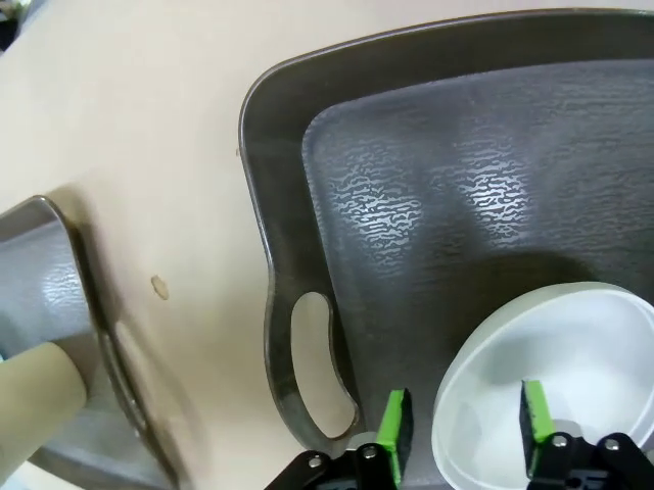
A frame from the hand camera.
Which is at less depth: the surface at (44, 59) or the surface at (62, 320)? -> The surface at (44, 59).
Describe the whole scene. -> A large dark tray with a cut-out handle lies on a pale surface, with a white bowl resting on it at the lower right. Part of a second dark tray is at the left, with a cream-coloured cylindrical object over it. Two black gripper fingers with bright green pads reach in from the bottom edge, by the bowl.
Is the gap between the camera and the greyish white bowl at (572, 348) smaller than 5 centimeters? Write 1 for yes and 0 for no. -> 0
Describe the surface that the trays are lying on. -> The trays are on a plain, pale beige surface with a small brownish mark on it.
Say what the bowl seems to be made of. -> The bowl seems to be made of smooth plastic or glazed ceramic.
